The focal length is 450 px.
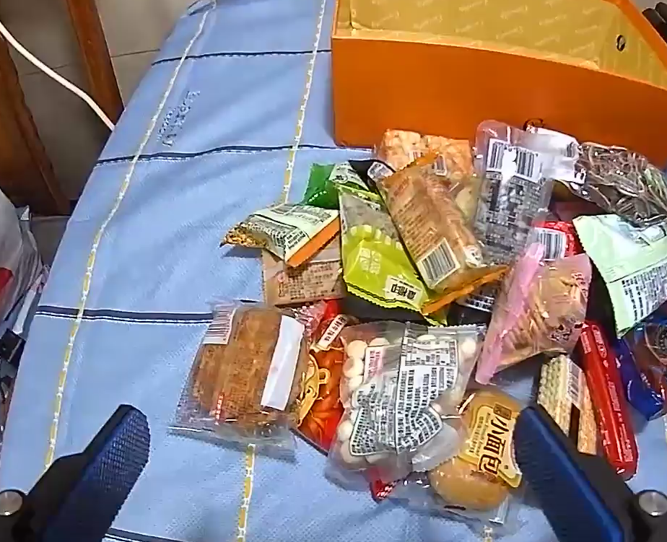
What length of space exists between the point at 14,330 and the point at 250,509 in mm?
568

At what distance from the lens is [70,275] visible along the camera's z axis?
339mm

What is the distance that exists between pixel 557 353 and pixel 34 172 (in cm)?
75.5

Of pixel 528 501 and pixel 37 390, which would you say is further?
pixel 37 390

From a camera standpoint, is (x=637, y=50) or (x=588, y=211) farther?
(x=637, y=50)

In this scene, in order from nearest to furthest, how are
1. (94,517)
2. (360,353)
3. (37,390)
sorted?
(94,517) → (360,353) → (37,390)

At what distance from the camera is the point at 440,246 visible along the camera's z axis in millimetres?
265

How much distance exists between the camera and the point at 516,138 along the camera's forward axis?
0.273 metres

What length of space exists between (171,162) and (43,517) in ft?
1.240

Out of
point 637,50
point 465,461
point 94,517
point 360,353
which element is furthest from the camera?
point 637,50

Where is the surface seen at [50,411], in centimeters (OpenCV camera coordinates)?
(-22.1, 10.7, 28.3)

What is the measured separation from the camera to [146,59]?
64.0 centimetres

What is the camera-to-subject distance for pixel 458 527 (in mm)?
240

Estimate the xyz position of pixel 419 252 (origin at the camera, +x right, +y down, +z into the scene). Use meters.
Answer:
(0.054, -0.012, 0.278)

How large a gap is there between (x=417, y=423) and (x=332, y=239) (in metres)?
0.147

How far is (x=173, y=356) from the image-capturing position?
30.3cm

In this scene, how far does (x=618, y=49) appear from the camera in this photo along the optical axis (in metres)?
0.407

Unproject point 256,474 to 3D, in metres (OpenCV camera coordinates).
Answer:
(-0.050, 0.131, 0.263)

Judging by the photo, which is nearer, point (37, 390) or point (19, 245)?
point (37, 390)

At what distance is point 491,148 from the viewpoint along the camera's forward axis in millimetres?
275

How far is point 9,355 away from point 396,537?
51.2 cm

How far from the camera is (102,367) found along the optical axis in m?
0.299

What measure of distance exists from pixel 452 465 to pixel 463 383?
0.049m
